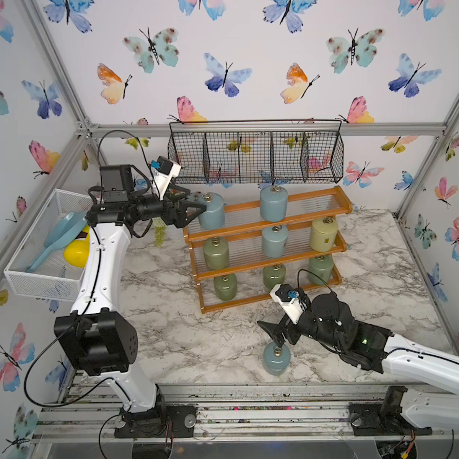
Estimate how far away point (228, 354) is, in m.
0.87
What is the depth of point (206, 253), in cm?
84.0
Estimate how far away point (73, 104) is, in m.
0.87
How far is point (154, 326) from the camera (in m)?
0.92
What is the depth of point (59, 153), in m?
0.86
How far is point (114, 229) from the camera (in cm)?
53.7
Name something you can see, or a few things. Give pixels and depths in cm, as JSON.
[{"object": "yellow-green canister", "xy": [323, 234], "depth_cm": 87.1}, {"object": "aluminium base rail", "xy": [283, 412], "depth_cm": 77.7}]
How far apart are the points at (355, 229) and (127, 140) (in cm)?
93.2
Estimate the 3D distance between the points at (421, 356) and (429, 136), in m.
0.80
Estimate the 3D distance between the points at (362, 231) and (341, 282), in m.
0.28
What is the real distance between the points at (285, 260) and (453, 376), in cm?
51.0
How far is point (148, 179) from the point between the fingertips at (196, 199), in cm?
13.7
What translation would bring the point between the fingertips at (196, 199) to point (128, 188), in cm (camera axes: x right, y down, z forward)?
-12.6, -0.4, -12.0
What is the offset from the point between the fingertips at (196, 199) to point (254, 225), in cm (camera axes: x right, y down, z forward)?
15.3, 6.3, 6.3
